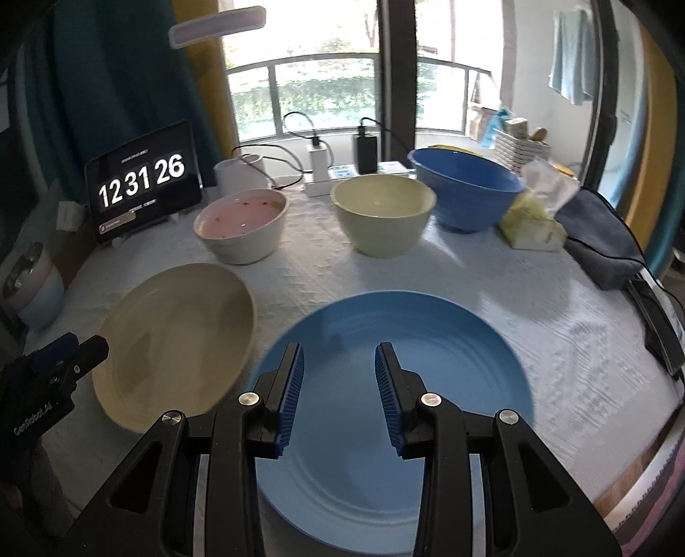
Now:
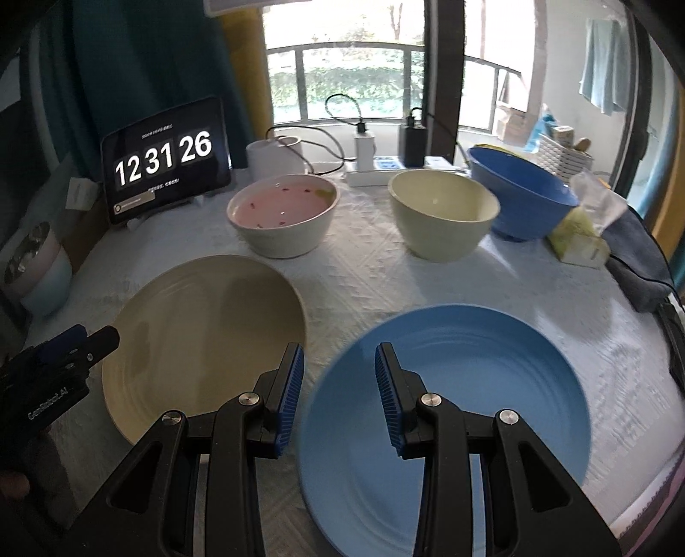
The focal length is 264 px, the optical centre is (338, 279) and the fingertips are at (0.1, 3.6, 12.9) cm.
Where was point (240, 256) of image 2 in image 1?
[205, 264]
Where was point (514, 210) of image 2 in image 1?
[459, 204]
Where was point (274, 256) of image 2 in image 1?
[235, 263]
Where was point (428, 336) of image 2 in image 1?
[361, 321]
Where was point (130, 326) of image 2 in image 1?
[118, 332]
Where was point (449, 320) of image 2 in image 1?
[380, 306]
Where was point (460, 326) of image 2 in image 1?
[392, 311]
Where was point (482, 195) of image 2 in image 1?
[423, 192]
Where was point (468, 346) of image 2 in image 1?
[401, 329]
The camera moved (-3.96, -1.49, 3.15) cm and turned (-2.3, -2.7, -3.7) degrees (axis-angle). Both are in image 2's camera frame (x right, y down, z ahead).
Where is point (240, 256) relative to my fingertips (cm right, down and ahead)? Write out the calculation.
Same point in image 1: (205, 264)
Lens distortion: too large to triangulate
Estimated depth ≈ 23.9 cm
Right of the camera ≈ -9.4 cm
Down from the camera ≈ -2.2 cm
Offset = (right, down, depth) − fingertips = (-9.4, -2.2, 23.9) − (0.1, 3.6, 12.9) = (-9.5, -5.8, 11.0) cm
Would the fingertips close on that exact spot? no
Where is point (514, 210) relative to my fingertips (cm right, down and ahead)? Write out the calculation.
Same point in image 1: (459, 204)
Lens distortion: too large to triangulate
Estimated depth ≈ 23.7 cm
Right of the camera ≈ 19.4 cm
Down from the camera ≈ -7.6 cm
Offset = (right, down, depth) − fingertips = (19.4, -7.6, 23.7) − (0.1, 3.6, 12.9) = (19.3, -11.2, 10.8) cm
Would the fingertips close on that exact spot? no
